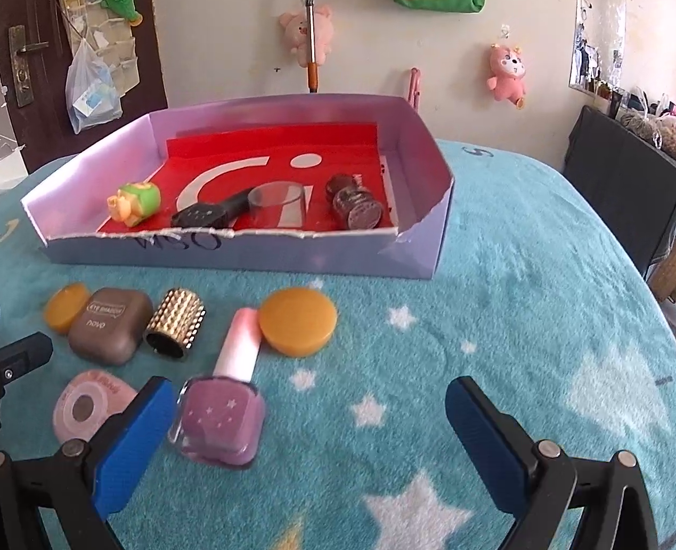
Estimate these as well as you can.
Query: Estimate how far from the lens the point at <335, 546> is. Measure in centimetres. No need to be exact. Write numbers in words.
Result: nine centimetres
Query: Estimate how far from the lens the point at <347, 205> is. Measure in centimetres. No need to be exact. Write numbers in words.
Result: twenty-one centimetres
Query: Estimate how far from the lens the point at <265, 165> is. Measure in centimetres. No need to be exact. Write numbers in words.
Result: thirty-two centimetres
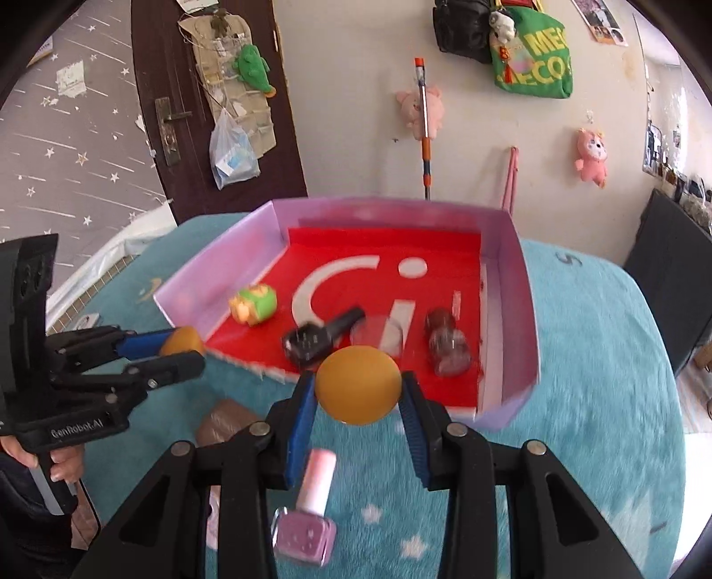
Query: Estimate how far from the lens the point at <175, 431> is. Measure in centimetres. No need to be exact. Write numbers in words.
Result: eighteen centimetres
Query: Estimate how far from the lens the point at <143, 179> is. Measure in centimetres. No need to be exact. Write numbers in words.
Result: fifty-four centimetres
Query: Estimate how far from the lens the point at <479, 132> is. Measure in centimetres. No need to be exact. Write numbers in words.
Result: eighty-seven centimetres
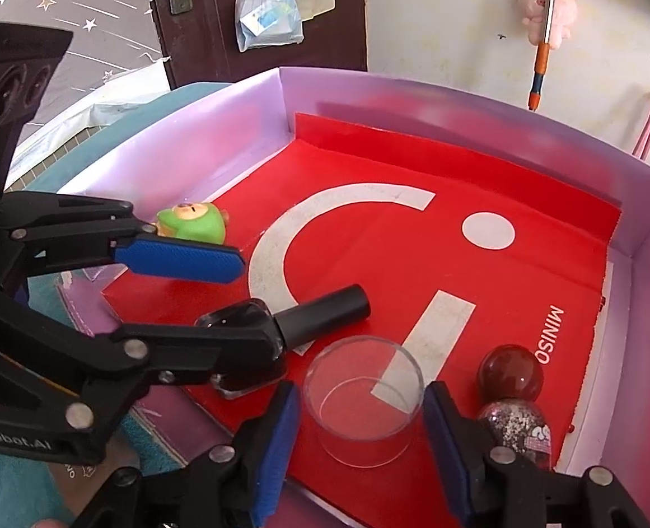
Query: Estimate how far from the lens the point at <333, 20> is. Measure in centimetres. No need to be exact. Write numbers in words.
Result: ninety-nine centimetres
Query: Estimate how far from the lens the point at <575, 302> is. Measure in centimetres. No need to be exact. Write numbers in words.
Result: fourteen centimetres
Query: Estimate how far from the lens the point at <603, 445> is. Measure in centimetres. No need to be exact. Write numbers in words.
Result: nine centimetres
